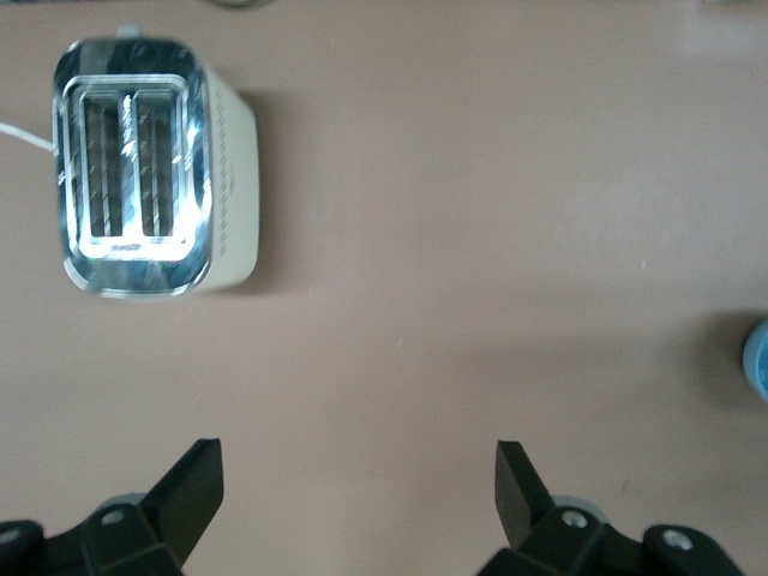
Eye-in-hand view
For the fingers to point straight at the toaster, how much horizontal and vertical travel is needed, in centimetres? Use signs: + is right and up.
(-22.5, 18.1)
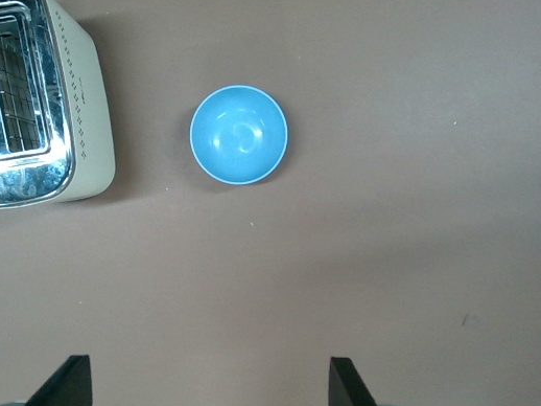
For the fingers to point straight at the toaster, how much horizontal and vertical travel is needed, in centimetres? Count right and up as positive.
(-24.5, 21.8)
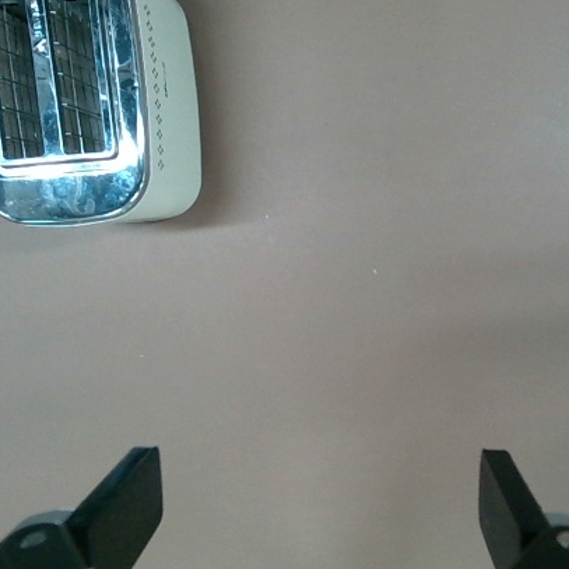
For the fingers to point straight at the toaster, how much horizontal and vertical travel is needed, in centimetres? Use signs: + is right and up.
(-22.9, 21.9)
